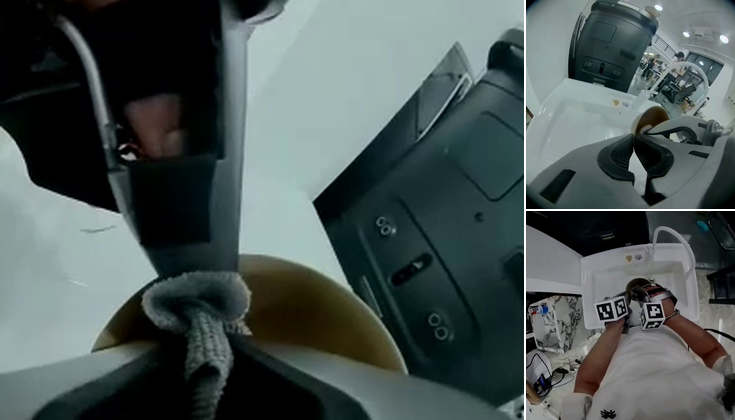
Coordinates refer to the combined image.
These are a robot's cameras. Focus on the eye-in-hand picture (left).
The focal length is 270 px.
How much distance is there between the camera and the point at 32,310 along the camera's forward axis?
17.3 centimetres

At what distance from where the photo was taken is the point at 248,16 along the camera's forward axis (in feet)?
0.180

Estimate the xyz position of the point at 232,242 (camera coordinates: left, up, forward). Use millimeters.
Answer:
(10, -12, 94)

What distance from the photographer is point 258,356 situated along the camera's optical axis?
2.74 inches

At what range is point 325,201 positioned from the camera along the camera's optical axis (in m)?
0.766

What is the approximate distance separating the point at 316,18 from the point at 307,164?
9.75 inches

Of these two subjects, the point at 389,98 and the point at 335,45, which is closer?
the point at 335,45

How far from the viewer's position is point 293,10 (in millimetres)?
337

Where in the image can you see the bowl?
(327, 317)

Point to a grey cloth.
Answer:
(196, 353)

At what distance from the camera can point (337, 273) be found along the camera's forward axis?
411 millimetres

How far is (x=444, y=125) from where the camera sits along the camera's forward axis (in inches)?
21.46

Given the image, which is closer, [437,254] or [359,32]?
[359,32]

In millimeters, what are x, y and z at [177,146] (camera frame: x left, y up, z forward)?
(23, 18, 71)

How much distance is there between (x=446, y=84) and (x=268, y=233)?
0.797 meters

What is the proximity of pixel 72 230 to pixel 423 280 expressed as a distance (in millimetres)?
561

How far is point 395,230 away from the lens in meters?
0.557

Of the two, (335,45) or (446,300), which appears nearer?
(335,45)

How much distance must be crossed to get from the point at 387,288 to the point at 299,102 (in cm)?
39.2
